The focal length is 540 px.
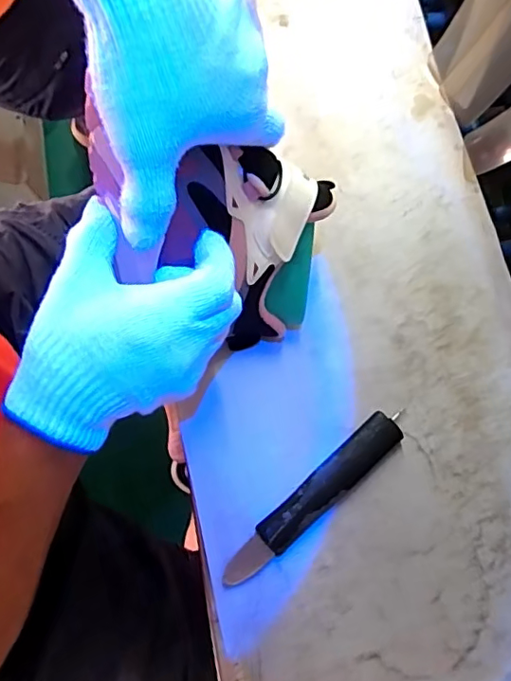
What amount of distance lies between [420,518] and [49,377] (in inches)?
11.23

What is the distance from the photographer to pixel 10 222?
24.35 inches

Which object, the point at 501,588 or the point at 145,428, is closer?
the point at 501,588

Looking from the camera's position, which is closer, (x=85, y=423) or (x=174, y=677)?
(x=85, y=423)

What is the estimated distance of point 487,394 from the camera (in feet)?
1.414

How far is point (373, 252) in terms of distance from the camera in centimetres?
47.0

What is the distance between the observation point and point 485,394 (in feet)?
1.414

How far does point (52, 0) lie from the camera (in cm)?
71.2

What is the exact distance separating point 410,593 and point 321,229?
29.9 centimetres

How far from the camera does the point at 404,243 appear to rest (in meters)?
0.472

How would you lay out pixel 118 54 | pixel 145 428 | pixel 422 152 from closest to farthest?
pixel 118 54 < pixel 422 152 < pixel 145 428

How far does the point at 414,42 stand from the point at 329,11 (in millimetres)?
89

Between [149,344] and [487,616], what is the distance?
31.2 cm

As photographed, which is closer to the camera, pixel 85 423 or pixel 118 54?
pixel 118 54

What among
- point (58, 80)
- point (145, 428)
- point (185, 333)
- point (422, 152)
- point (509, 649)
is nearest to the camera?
point (185, 333)

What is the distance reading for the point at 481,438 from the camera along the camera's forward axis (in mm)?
421

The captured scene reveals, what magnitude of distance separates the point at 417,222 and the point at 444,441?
0.635ft

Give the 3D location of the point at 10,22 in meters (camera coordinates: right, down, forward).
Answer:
(-0.312, -0.404, 0.704)

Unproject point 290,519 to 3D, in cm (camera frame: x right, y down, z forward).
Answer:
(2.6, 13.1, 38.5)

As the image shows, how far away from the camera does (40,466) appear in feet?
1.082

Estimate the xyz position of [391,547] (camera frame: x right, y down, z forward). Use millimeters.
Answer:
(102, 157, 398)

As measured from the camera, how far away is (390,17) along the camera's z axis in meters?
0.539

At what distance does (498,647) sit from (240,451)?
0.230m
